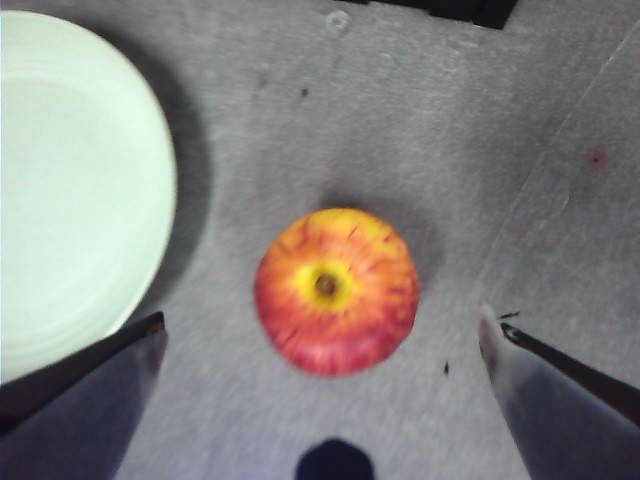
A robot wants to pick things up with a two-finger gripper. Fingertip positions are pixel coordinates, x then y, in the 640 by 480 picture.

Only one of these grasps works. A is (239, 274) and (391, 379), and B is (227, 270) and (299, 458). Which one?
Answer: A

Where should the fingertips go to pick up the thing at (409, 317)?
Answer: [[331, 194], [344, 393]]

